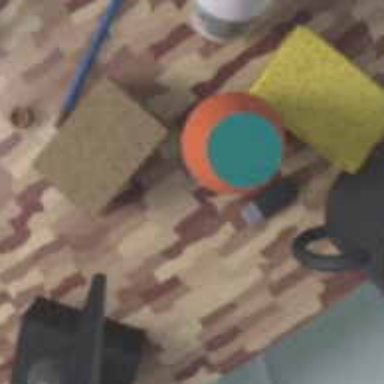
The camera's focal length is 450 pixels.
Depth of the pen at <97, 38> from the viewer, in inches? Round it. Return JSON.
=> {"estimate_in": 11}
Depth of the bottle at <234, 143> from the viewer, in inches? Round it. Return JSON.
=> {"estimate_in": 7}
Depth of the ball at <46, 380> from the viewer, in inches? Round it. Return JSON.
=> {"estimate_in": 10}
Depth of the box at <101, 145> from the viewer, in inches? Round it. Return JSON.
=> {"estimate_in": 10}
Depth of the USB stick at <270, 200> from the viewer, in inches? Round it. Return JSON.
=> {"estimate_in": 12}
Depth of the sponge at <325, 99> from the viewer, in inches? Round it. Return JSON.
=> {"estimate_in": 10}
